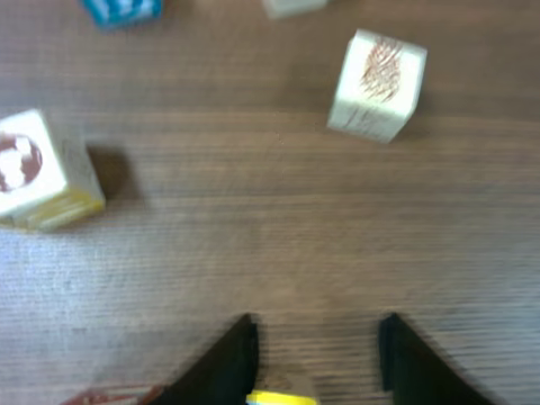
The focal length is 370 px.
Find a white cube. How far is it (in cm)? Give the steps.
Location: (384, 65)
Endpoints: (341, 77), (418, 98)
Size in the image = √((418 − 341)² + (98 − 77)²) = 80 px
Real size ≈ 3.1 cm
Depth = focal length × real size / size in the image = 370 × 3.1 / 80 = 14.3 cm
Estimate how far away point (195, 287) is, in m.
0.15
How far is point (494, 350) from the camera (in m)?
0.16
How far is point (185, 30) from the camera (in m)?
0.17
